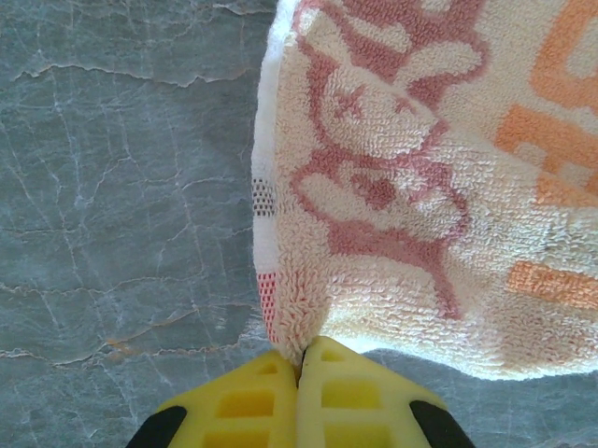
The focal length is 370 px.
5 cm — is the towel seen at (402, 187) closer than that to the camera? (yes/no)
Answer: No
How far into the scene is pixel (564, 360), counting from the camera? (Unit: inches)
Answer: 4.2 in
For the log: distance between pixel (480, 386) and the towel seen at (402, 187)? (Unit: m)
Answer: 0.084 m
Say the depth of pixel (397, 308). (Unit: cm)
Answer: 10.6 cm
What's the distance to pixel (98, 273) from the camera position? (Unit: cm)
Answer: 13.2 cm
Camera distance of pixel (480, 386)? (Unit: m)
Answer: 0.135 m
